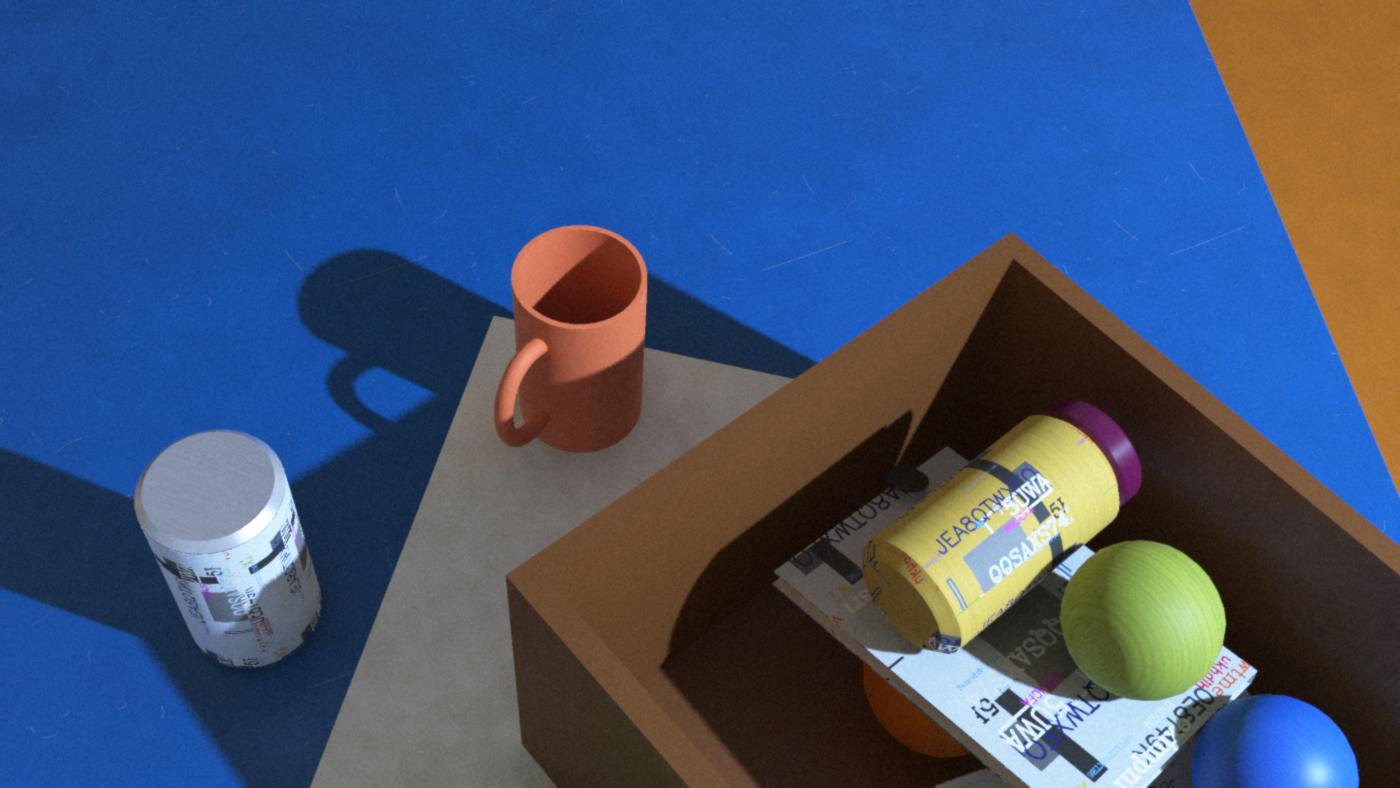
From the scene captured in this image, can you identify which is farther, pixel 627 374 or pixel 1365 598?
pixel 627 374

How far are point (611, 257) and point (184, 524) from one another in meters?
0.26

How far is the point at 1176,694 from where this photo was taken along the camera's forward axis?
0.64m

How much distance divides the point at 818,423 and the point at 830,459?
0.05 m

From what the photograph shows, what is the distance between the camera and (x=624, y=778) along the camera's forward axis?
0.63 m

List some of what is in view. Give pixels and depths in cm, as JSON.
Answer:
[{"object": "jar", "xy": [1000, 525], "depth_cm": 65.3}, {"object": "can", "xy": [230, 546], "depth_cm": 67.0}]

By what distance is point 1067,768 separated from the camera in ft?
2.11

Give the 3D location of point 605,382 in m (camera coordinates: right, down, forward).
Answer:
(-0.050, -0.006, 0.801)

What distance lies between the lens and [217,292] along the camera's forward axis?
0.90m

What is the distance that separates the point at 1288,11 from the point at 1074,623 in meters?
2.23

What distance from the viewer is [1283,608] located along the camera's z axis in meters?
0.70

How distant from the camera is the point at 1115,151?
101.4cm

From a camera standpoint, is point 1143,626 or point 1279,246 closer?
point 1143,626

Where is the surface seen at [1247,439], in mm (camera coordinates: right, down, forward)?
(240, 20, 670)

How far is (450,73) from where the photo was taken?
102.1 centimetres

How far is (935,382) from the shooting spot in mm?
768

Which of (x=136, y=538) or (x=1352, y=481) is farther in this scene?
(x=1352, y=481)

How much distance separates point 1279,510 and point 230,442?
471 mm
